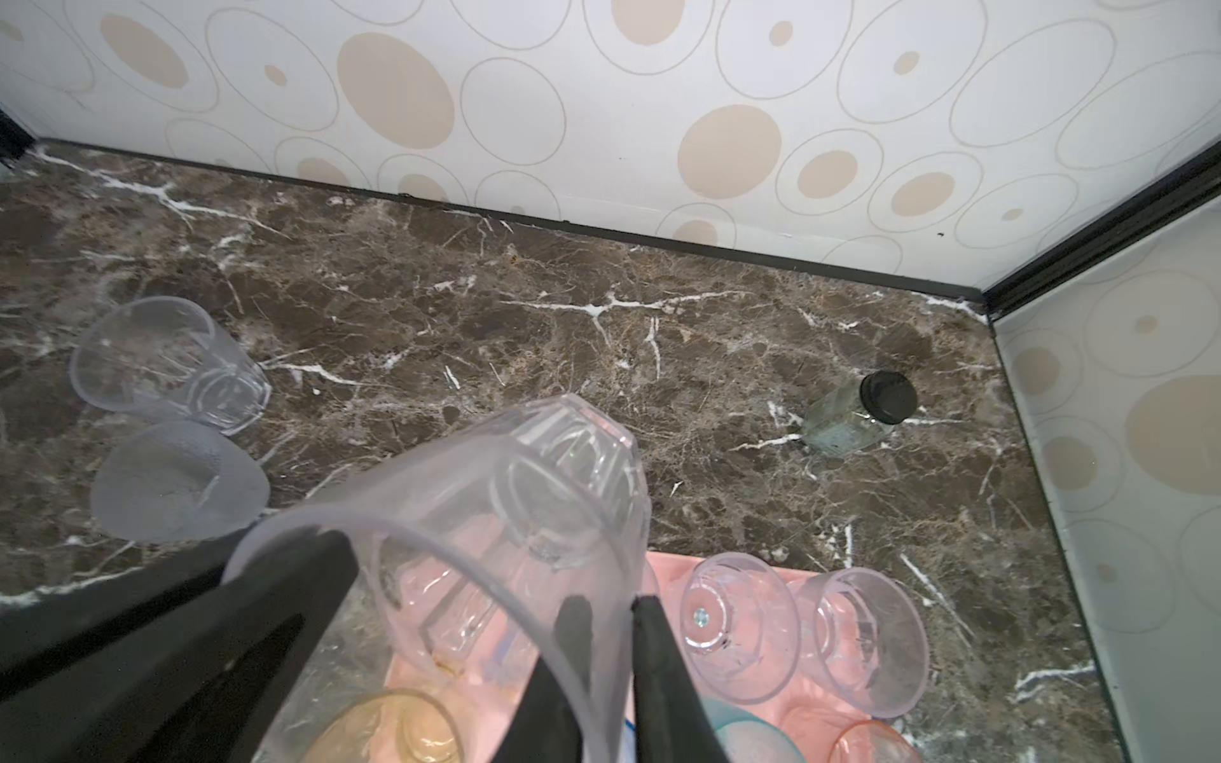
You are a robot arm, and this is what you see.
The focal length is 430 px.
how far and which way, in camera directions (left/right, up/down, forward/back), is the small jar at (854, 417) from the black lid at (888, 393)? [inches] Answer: 0.6 to the left, 0.8 down and 0.8 forward
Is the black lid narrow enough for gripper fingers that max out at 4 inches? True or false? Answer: true
